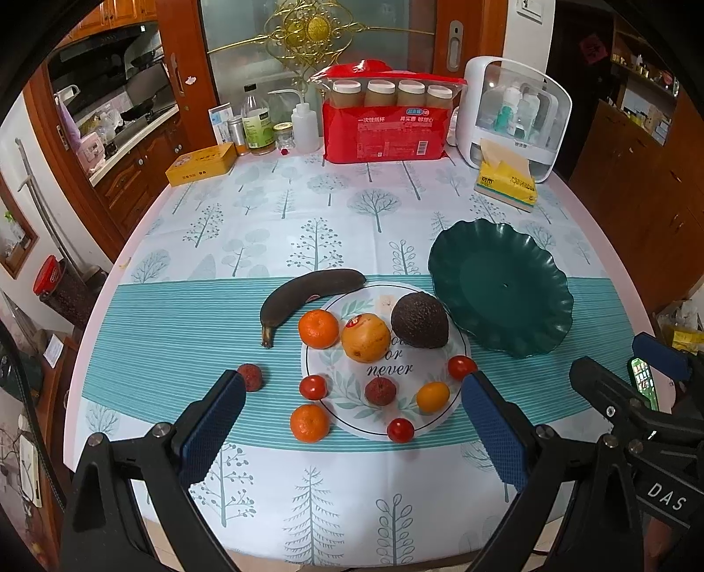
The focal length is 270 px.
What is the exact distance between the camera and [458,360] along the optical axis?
275mm

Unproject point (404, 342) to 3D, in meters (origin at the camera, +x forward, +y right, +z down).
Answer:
(0.294, 0.060, 0.050)

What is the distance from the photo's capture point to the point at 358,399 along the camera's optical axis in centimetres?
27.9

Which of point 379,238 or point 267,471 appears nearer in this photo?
point 267,471

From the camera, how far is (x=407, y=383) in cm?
28.7

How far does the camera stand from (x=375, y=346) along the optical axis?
10.62 inches

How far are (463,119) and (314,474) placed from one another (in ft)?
2.373

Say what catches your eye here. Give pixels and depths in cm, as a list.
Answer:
- dark banana (307,289): 32.9 cm
- empty green plate (502,285): 35.1 cm
- kumquat (433,397): 25.1 cm
- red cup package (383,131): 48.1 cm
- yellow tissue pack (507,183): 44.1 cm
- lychee (381,391): 25.9 cm

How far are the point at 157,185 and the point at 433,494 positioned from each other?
6.398ft

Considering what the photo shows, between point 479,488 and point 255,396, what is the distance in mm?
271

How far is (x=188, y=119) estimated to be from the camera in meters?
0.571

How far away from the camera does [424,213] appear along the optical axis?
1.473 feet

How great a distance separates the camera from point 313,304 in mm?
348

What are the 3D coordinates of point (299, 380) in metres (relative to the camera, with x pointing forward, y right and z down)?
(0.291, -0.057, 0.093)

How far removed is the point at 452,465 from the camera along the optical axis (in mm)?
231

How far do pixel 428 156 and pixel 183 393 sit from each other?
662mm

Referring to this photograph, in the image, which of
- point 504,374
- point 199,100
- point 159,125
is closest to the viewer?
point 504,374

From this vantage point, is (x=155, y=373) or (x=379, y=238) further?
(x=379, y=238)
